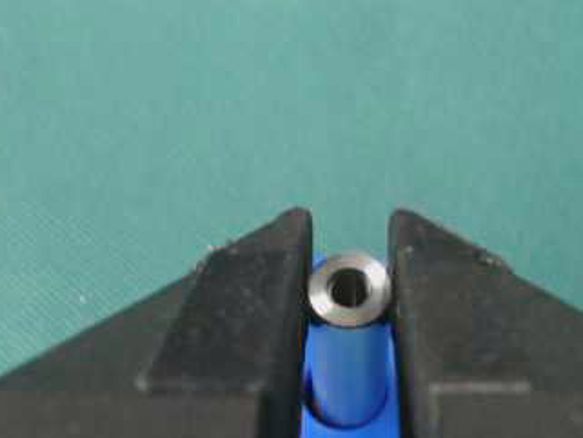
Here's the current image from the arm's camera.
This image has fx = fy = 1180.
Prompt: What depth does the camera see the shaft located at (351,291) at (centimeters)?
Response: 15.0 cm.

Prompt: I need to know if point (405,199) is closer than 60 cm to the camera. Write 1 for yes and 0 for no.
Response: 1

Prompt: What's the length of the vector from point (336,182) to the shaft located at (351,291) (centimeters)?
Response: 11.2 cm.

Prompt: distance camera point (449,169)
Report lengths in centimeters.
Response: 26.2 cm.

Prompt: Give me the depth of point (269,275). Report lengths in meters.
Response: 0.124 m.

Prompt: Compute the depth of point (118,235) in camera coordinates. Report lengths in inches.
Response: 10.1 in.

